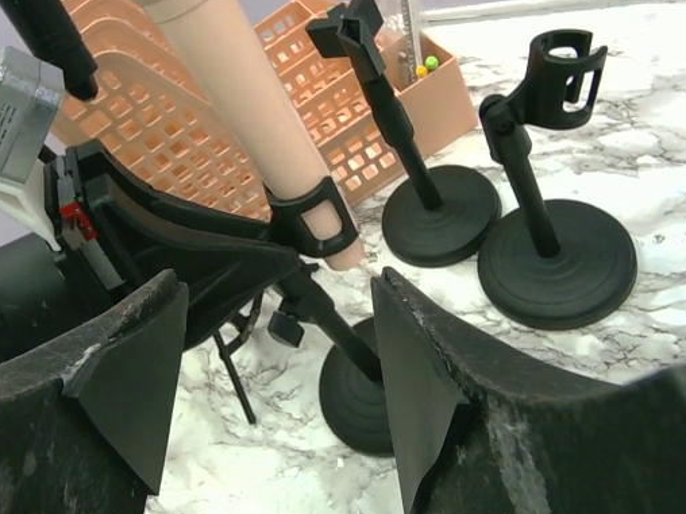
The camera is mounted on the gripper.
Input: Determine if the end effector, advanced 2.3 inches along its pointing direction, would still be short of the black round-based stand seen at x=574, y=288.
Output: yes
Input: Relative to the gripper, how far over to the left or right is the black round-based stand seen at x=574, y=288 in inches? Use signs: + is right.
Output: +8.1
